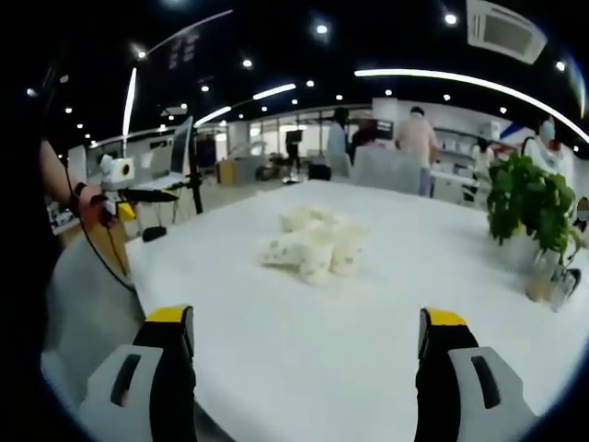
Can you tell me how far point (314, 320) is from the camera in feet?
0.850

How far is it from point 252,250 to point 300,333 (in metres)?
0.260

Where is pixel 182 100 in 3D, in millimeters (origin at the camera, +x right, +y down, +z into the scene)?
(-3170, -3220, 3611)

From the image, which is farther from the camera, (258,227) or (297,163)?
(297,163)

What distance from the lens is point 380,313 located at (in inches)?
10.37

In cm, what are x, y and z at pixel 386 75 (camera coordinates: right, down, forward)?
(182.0, -331.6, 312.6)

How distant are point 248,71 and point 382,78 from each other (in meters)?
2.990

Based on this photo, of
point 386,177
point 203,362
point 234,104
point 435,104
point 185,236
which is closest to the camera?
point 203,362

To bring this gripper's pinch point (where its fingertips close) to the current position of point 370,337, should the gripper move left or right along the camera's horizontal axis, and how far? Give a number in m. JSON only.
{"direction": "right", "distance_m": 0.079}

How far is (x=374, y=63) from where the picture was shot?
274.0cm

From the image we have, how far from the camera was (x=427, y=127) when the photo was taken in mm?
1831

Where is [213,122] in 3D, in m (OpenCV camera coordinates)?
(-2.706, -3.009, 4.801)

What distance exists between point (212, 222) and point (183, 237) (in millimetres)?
134

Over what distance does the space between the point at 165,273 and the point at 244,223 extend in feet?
1.047

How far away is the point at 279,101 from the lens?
5101 mm

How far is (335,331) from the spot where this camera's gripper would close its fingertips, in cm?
14.8

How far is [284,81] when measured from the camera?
12.325 ft

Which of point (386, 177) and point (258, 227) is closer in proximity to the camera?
point (258, 227)

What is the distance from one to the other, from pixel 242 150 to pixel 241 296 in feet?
18.558

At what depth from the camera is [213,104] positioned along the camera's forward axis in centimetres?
443.5

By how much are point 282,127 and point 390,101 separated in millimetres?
3215

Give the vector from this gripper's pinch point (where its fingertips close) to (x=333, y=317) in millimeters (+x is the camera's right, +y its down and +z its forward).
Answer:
(32, 82, 137)

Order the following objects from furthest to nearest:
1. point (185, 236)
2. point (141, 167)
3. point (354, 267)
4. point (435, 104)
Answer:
1. point (141, 167)
2. point (435, 104)
3. point (185, 236)
4. point (354, 267)

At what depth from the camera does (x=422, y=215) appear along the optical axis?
680mm

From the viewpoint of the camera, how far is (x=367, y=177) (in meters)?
1.157

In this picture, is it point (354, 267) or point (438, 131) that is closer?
point (354, 267)

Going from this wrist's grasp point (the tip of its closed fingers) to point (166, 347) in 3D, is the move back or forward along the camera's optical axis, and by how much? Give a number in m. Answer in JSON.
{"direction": "back", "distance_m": 0.072}
